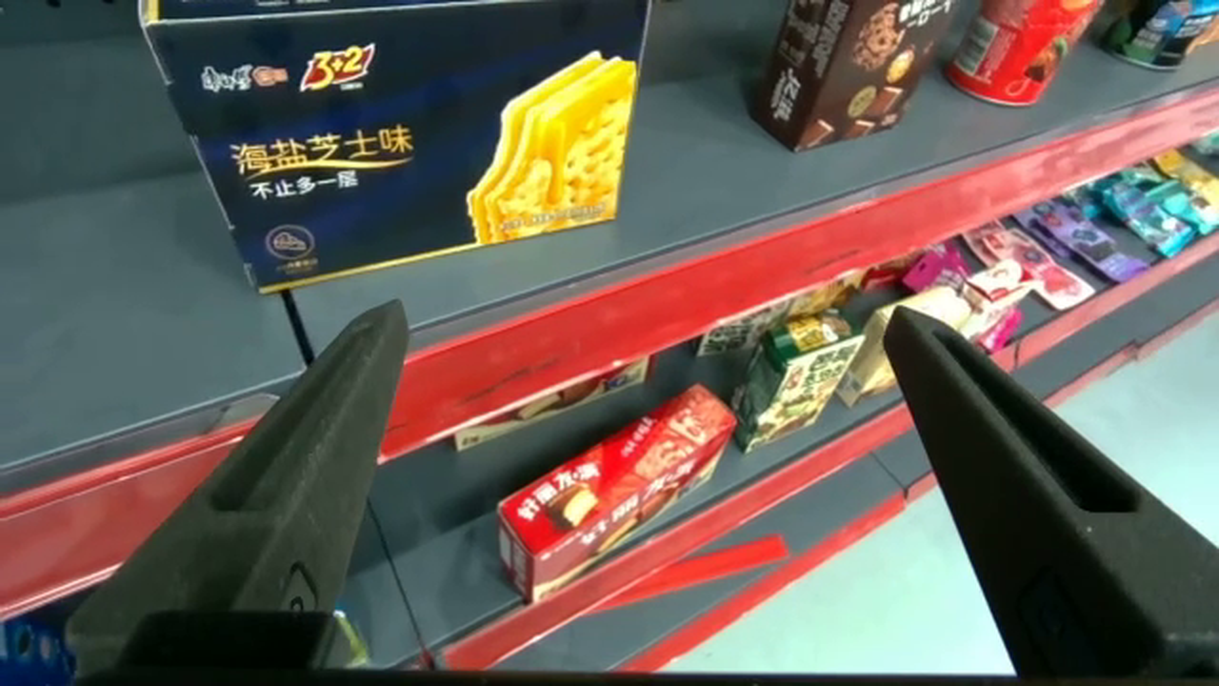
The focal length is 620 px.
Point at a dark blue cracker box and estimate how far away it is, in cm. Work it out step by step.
Position in the image: (408, 124)
Endpoints: (197, 145), (625, 145)
Size in pixels = 625 - 197 = 428 px
Actual size: about 15.6 cm
Depth = focal length * actual size / size in pixels = 620 * 15.6 / 428 = 22.6 cm
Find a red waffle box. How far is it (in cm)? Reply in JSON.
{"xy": [574, 513], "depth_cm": 52.6}
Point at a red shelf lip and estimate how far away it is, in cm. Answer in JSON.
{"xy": [488, 370], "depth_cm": 25.9}
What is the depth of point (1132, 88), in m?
0.46
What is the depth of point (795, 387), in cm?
64.3
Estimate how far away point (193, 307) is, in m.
0.24
